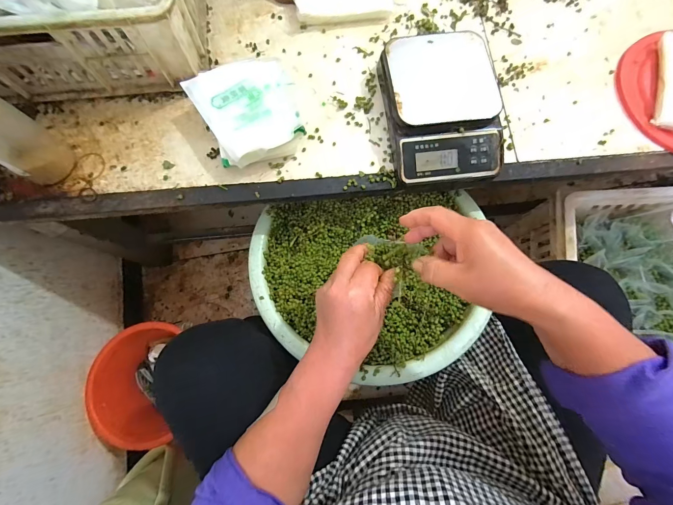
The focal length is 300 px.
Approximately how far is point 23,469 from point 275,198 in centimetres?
58.8

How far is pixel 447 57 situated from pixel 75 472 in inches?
38.04

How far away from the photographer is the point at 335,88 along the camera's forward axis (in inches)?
18.71

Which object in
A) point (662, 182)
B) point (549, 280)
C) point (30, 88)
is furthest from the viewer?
point (662, 182)

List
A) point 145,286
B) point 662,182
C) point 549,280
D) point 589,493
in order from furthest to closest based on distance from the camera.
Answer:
point 662,182 → point 145,286 → point 589,493 → point 549,280

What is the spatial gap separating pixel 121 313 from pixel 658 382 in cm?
93.6

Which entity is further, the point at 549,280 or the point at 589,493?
the point at 589,493

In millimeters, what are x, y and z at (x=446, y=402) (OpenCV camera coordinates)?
(165, 223, 455)

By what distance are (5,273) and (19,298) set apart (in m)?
0.048

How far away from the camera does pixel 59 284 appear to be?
611mm

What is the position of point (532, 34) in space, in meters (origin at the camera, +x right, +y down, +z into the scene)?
(0.327, -0.364, 0.509)

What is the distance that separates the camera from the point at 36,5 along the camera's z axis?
1.146ft

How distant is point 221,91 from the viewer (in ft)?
1.376

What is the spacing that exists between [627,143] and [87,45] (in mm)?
770

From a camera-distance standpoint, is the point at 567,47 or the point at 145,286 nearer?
the point at 567,47

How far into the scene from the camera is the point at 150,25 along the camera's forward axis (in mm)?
363

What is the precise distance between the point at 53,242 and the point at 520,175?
0.859m

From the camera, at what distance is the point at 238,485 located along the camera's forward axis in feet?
0.921

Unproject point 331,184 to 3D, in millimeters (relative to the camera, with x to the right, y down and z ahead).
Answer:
(-7, -98, 439)

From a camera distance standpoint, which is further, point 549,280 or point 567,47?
point 567,47

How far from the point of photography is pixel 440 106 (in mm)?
422

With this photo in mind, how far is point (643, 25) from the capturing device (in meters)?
0.517

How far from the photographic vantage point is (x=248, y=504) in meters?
0.276
